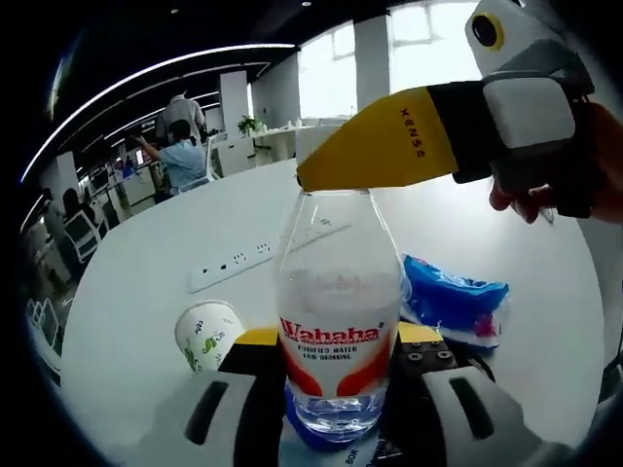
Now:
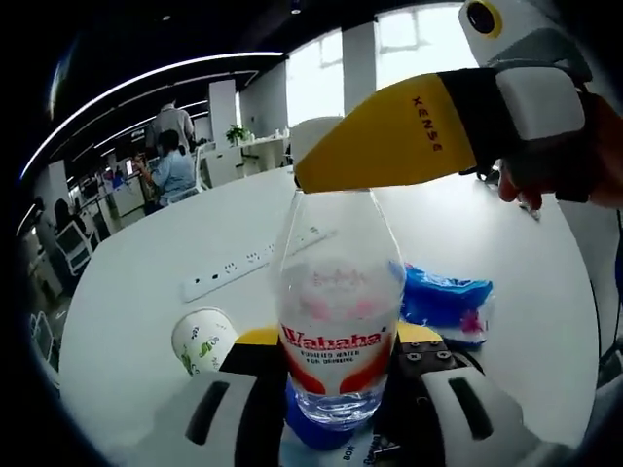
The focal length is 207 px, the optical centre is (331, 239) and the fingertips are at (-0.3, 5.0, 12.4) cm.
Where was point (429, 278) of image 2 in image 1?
[445, 277]
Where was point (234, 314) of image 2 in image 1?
[241, 308]
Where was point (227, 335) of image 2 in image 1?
[233, 330]
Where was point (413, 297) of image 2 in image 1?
[427, 296]
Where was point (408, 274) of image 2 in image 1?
[424, 272]
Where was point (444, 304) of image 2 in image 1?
[459, 305]
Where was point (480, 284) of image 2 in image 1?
[496, 286]
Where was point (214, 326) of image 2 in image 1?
[220, 320]
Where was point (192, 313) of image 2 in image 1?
[196, 306]
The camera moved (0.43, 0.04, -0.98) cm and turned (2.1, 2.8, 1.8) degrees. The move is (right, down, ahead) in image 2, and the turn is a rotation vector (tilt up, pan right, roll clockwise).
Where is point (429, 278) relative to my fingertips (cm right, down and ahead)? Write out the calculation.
Same point in image 1: (445, 277)
Lens distortion: too large to triangulate
Depth by eye ≈ 20.6 cm
Right of the camera ≈ 10.8 cm
Down from the camera ≈ 4.3 cm
Offset = (right, down, depth) - fingertips = (10.8, 4.3, 20.6) - (-0.3, 5.0, 12.4) = (11.1, -0.7, 8.2) cm
If I closed now, would that point be between the fingertips? no
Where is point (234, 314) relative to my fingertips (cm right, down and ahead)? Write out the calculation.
Same point in image 1: (241, 308)
Lens distortion: too large to triangulate
Depth by eye ≈ 22.3 cm
Right of the camera ≈ -12.1 cm
Down from the camera ≈ 9.3 cm
Offset = (right, down, depth) - fingertips = (-12.1, 9.3, 22.3) - (-0.3, 5.0, 12.4) = (-11.8, 4.3, 9.9) cm
If I closed now, would that point be between the fingertips? no
